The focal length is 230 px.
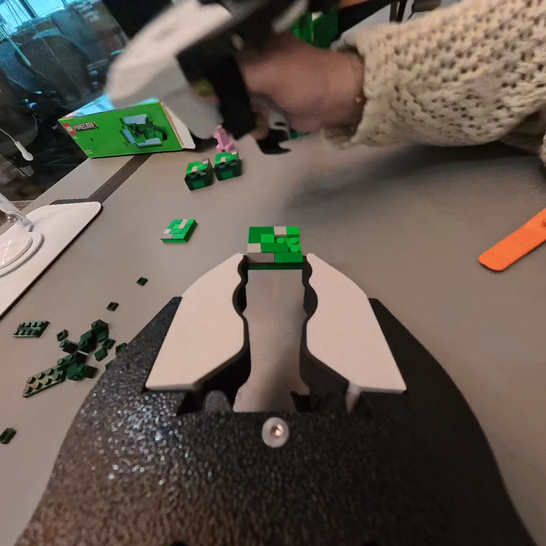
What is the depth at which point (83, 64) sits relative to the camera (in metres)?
2.656

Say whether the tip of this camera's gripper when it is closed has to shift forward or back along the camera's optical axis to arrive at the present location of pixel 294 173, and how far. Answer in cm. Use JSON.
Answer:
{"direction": "forward", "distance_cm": 15.2}

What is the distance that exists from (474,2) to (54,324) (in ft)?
1.422

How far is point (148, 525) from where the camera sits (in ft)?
0.124

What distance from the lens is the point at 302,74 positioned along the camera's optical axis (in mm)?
167

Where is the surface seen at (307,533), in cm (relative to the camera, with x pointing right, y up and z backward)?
(0.6, -4.3, -3.7)

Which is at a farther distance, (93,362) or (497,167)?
(497,167)

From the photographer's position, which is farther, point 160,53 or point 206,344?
point 160,53

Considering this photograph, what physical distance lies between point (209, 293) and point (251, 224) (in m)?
0.171

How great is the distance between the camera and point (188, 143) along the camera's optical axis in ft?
1.286

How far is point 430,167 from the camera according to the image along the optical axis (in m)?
0.246

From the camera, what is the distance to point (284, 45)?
0.520 feet

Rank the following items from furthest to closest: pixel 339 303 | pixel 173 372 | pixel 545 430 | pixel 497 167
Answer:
pixel 497 167, pixel 545 430, pixel 339 303, pixel 173 372

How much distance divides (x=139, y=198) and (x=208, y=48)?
0.897ft

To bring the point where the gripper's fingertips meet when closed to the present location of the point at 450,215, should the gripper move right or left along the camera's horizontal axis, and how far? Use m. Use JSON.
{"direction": "right", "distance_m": 0.156}

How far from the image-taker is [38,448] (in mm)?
158

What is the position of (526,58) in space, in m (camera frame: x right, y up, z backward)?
(0.178, 0.151, -0.161)

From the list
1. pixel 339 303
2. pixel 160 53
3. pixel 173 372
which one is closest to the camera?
pixel 173 372

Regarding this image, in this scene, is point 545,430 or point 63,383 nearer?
point 545,430

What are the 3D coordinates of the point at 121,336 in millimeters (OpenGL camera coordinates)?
(-132, -56, -200)

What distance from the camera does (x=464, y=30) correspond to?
159mm

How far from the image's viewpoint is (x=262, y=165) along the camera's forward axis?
1.074ft

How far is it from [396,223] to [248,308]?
0.505 feet

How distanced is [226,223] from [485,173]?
26.6cm

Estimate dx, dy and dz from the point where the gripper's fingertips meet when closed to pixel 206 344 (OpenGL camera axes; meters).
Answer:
(-0.022, -0.032, 0.070)

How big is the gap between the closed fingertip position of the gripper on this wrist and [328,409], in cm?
9.8

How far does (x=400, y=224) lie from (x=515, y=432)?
155 mm
